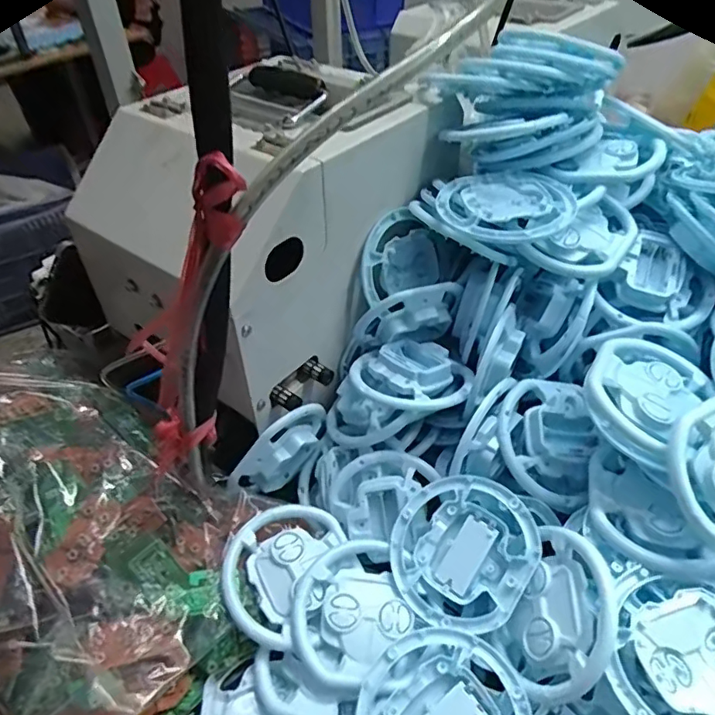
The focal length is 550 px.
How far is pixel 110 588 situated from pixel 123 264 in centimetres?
27.0

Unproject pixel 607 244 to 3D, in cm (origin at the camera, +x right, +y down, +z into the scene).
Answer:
(19.9, -9.0, 44.2)

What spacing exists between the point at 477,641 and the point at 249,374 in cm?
24.5

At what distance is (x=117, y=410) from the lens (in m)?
0.450

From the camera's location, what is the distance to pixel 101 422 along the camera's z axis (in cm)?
44.3

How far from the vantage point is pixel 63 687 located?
35.1 centimetres

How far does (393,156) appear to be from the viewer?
455mm

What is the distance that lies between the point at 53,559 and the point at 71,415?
110 millimetres

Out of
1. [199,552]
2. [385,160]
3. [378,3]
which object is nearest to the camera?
[199,552]

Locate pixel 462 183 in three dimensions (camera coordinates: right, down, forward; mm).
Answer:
(87, -144, 458)

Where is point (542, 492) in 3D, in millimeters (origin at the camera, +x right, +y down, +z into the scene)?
(139, 102, 418)

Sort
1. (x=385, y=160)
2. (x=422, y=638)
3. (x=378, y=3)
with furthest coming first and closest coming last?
(x=378, y=3)
(x=385, y=160)
(x=422, y=638)

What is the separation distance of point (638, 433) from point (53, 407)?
16.79 inches

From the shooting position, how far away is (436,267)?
52.2 cm

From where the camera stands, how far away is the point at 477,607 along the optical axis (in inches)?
15.12

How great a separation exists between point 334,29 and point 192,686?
81.6 cm

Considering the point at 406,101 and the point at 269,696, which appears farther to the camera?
the point at 406,101

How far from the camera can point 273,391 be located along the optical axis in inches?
18.00

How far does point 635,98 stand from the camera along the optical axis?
5.882ft

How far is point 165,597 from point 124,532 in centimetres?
5.4

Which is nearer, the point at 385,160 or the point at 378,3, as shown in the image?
the point at 385,160

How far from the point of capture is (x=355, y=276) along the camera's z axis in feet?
1.576

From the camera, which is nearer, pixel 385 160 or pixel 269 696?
pixel 269 696
